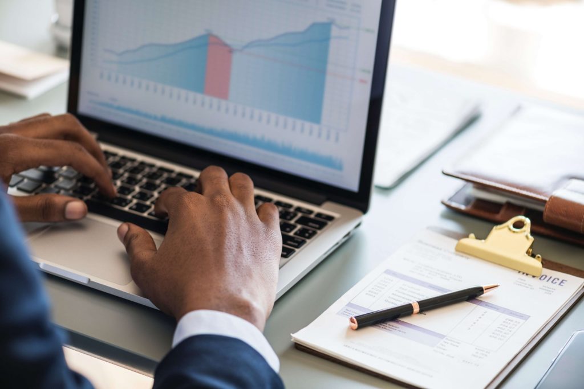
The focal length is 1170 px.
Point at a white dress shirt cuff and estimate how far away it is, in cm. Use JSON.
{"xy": [224, 330], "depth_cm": 84.1}
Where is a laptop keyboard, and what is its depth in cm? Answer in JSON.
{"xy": [147, 192], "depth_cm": 109.3}
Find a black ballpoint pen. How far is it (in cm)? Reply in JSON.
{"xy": [418, 306], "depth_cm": 94.4}
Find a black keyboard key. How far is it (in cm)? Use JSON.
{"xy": [126, 216], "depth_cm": 105.3}
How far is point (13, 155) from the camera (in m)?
1.053
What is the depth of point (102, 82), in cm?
119.1
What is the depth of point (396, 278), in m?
0.995
